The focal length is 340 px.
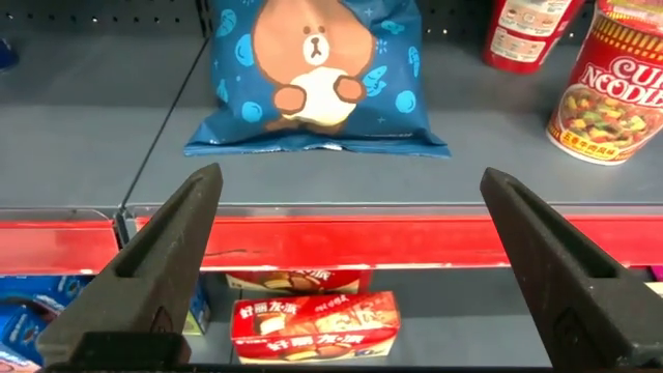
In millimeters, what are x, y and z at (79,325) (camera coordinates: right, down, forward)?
(-48, 27, 64)

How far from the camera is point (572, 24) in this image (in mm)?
453

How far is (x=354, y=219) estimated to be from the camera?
239 mm

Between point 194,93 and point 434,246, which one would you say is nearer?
point 434,246

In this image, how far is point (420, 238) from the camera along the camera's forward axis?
0.805 ft

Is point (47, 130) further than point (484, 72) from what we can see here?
No

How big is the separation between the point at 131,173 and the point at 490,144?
0.293 m

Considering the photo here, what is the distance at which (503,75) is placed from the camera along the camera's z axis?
1.303 ft

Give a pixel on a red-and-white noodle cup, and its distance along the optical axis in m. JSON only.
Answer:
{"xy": [611, 88], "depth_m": 0.251}

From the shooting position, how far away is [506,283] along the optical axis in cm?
64.4

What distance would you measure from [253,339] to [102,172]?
1.030 feet

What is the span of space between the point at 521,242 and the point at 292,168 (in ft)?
0.631

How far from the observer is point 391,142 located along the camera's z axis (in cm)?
29.2

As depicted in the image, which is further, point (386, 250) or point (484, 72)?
point (484, 72)

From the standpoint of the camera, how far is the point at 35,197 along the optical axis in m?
0.233

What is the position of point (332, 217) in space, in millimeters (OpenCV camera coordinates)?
(-2, 25, 241)

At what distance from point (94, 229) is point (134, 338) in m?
0.206

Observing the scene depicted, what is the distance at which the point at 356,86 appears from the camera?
249 millimetres
